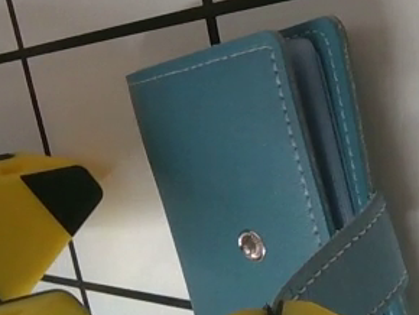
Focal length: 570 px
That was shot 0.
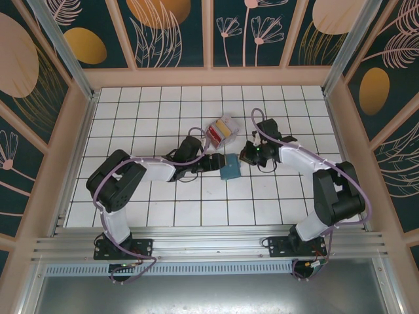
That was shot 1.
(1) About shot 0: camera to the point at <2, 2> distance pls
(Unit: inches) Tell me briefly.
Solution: Approximately 9.2 inches.
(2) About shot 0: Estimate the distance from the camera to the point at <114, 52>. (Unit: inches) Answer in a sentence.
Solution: The point at <114, 52> sits about 7.8 inches away.
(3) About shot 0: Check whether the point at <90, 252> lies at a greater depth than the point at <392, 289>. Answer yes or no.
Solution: Yes.
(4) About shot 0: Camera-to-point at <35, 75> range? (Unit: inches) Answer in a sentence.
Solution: The depth is 9.2 inches.
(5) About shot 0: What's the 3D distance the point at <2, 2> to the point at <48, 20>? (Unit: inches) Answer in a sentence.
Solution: I'd say 1.1 inches.
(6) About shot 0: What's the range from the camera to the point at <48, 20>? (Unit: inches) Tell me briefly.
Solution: Around 8.6 inches.
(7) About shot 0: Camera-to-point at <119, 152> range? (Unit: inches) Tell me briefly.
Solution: Approximately 8.4 inches.
